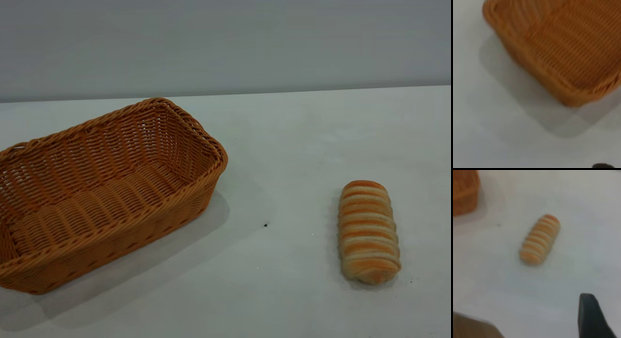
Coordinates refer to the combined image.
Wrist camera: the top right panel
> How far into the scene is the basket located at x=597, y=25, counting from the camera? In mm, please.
~558mm
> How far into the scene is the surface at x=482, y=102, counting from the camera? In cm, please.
~49.2cm
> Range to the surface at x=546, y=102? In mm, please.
~497mm
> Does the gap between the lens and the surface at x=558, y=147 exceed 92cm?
No
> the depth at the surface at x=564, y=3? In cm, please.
~56.4cm
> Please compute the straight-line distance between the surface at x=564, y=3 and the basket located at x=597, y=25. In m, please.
~0.060m
